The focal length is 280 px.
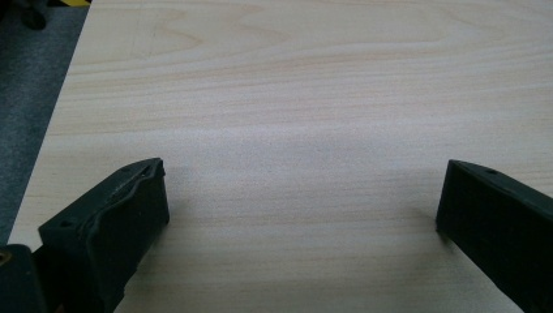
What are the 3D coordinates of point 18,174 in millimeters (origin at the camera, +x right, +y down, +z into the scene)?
(-694, 47, 756)

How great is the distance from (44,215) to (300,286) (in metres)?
0.086

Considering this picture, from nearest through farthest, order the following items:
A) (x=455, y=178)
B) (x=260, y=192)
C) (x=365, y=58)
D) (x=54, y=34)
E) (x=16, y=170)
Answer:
(x=455, y=178)
(x=260, y=192)
(x=365, y=58)
(x=16, y=170)
(x=54, y=34)

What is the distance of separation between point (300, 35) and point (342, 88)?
3.6 centimetres

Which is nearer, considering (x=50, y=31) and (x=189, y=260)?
(x=189, y=260)

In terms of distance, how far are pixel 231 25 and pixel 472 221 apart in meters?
0.130

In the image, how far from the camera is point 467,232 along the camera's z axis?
0.246 ft

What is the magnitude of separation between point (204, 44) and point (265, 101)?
0.045 meters

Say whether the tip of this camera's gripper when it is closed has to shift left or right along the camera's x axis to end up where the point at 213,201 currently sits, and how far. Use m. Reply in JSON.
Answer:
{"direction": "left", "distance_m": 0.032}

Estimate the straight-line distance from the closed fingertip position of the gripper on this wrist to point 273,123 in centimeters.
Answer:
2.4

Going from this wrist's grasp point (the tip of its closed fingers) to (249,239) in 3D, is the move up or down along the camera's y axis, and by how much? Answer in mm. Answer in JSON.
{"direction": "down", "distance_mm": 21}

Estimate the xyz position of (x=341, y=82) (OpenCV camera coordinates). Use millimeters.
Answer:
(28, -33, 125)

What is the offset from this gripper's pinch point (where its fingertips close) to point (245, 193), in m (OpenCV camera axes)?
(-0.021, 0.006, -0.011)

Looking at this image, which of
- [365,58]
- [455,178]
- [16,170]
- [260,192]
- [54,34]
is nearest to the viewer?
[455,178]

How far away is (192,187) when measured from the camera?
0.104m

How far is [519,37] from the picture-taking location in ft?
0.449

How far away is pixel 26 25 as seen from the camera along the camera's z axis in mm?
1006

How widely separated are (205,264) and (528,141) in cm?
13.1

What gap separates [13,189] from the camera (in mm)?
736

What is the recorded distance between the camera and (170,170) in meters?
0.108

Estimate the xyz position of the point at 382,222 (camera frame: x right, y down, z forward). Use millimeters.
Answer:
(37, 23, 98)

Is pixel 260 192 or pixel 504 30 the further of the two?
pixel 504 30

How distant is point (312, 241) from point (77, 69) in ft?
0.423

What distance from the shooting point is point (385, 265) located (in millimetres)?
92

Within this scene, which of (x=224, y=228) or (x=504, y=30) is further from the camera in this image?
(x=504, y=30)

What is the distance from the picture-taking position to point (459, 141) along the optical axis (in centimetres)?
11.2

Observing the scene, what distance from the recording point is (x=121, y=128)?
11.5cm
